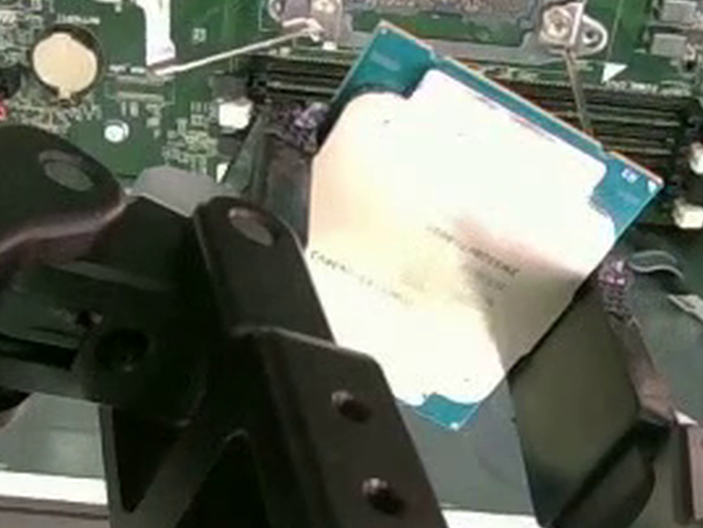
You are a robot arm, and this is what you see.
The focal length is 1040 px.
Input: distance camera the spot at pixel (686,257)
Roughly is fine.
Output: 34 cm
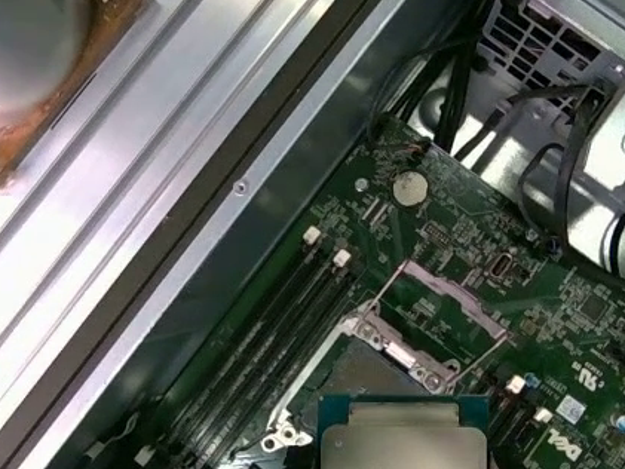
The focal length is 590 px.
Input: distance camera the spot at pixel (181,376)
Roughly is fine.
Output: 34 cm
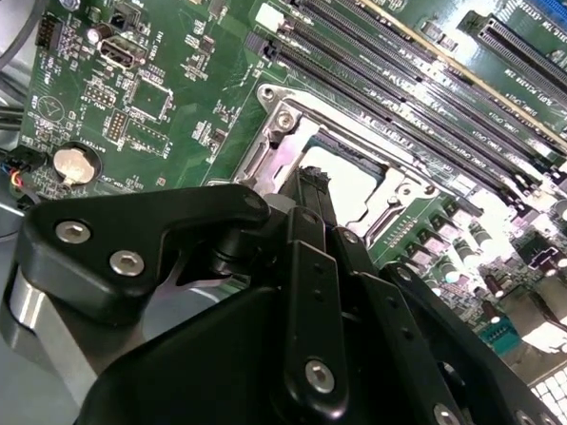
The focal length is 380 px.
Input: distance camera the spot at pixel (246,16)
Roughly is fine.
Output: 15 cm
